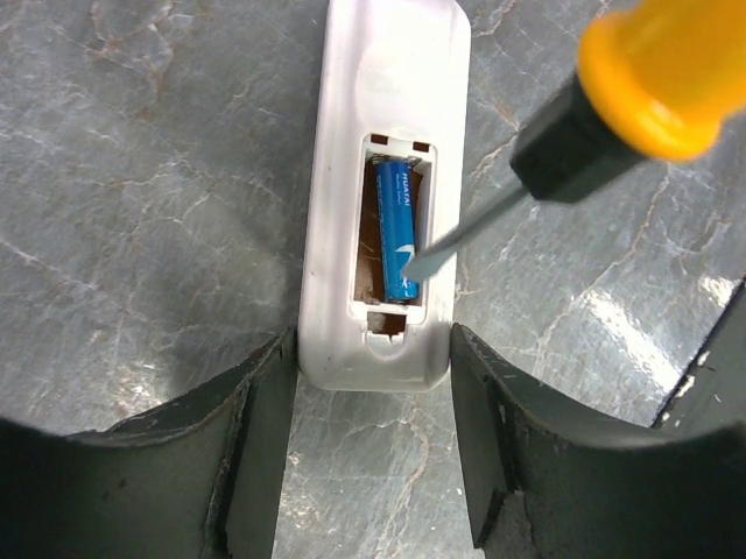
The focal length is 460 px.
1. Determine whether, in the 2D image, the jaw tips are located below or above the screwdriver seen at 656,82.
below
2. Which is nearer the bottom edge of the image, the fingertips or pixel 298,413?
pixel 298,413
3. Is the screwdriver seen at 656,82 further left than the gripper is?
nope
